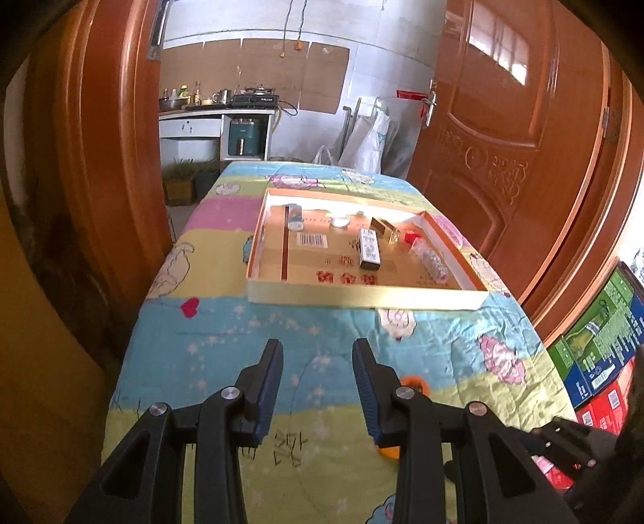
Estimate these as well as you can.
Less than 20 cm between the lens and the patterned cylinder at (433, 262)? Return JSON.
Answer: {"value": false}
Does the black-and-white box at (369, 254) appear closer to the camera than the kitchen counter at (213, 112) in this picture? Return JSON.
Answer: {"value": true}
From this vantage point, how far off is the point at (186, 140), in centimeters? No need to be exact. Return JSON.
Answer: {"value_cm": 154}
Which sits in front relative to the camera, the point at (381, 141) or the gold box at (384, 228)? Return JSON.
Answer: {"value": "gold box at (384, 228)"}
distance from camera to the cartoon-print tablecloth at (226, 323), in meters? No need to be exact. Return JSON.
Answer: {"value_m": 0.22}
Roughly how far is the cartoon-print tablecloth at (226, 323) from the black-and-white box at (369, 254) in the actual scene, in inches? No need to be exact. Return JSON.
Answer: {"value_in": 8}
